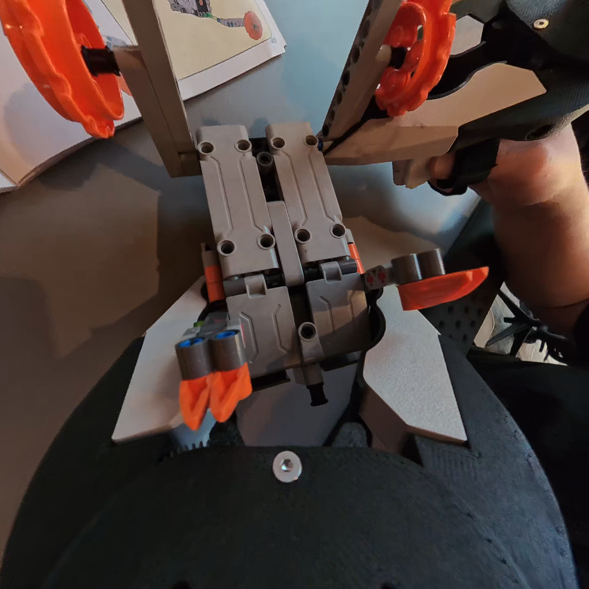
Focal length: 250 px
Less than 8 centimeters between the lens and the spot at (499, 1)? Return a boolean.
false

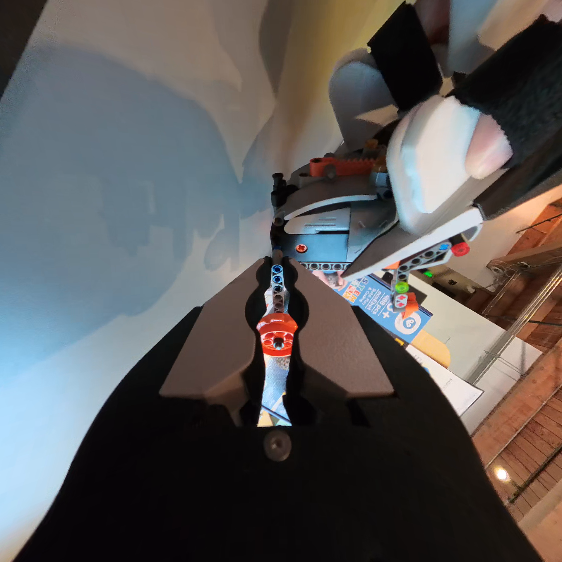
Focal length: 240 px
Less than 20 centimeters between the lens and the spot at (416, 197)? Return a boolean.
true

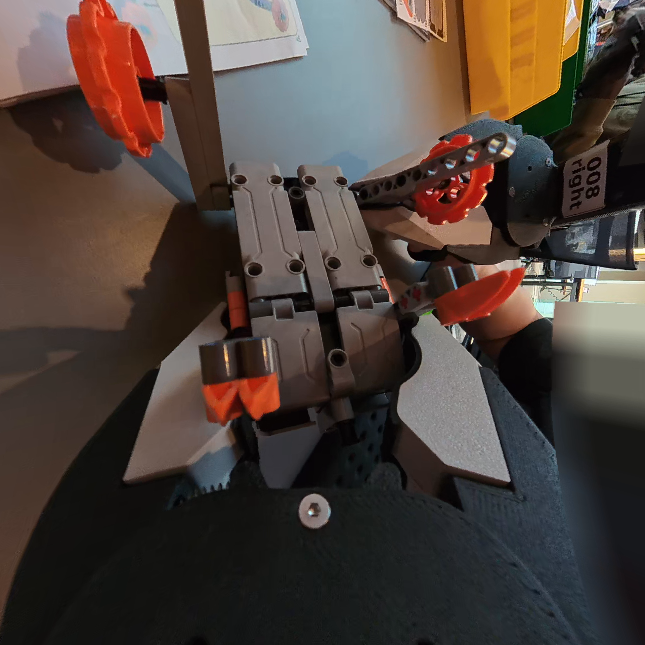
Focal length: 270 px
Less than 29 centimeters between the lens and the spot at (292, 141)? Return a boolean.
true

